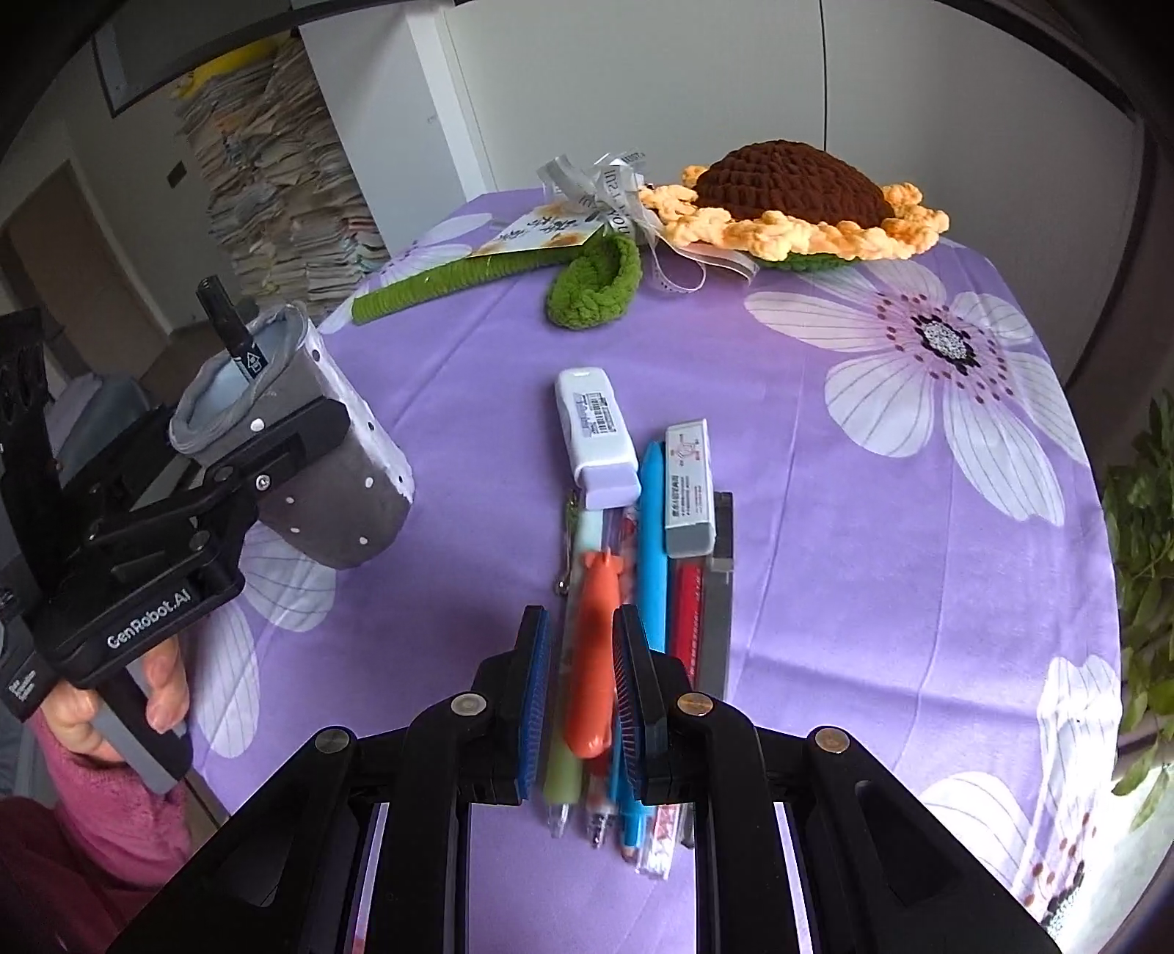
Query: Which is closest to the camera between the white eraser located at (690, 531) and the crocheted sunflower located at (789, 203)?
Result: white eraser
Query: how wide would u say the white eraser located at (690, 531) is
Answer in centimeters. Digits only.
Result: 1.7
